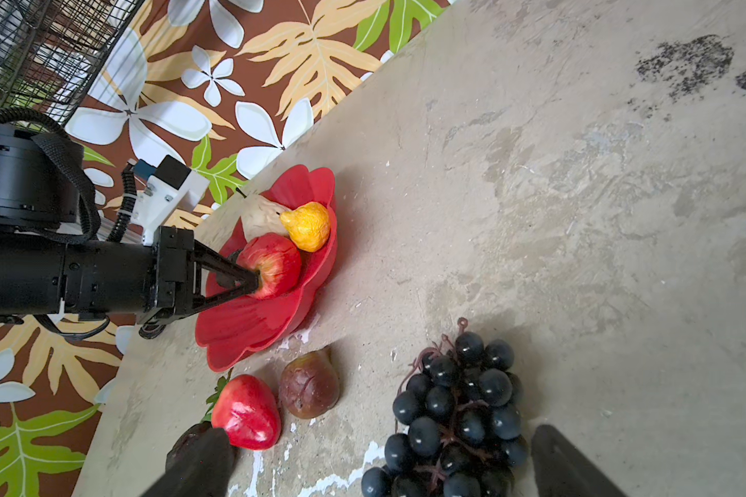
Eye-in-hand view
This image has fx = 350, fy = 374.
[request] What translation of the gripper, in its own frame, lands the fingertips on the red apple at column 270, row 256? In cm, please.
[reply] left: 11.5 cm, down: 9.3 cm, forward: 28.1 cm
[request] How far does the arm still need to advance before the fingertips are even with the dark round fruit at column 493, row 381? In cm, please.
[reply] about 8.0 cm
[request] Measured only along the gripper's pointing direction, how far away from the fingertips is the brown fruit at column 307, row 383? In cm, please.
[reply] about 15.0 cm
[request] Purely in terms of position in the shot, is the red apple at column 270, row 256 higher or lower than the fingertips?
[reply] higher
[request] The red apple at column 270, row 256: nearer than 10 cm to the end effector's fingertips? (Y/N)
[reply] N
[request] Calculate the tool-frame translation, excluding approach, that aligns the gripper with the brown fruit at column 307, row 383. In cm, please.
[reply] left: 5.5 cm, down: 13.5 cm
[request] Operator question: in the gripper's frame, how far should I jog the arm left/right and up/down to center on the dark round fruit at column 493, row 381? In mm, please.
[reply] right: 66 mm, down: 61 mm
